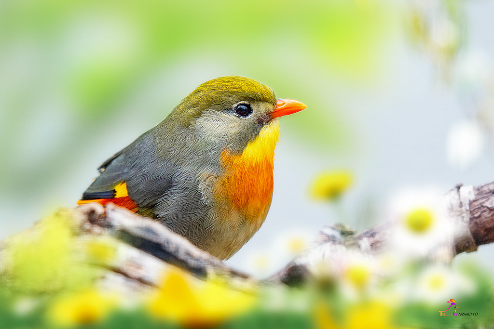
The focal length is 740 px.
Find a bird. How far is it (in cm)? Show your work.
Pixel: (202, 164)
Edge pixels: (79, 204), (299, 101)
Apparent span = sqrt((299 - 79)^2 + (204 - 101)^2) = 243 px
Actual span: about 8.2 cm
Distance = focal length * actual span / apparent span = 740 * 8.2 / 243 = 25.0 cm
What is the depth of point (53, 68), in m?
0.332
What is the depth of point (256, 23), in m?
0.338
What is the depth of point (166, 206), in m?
0.240
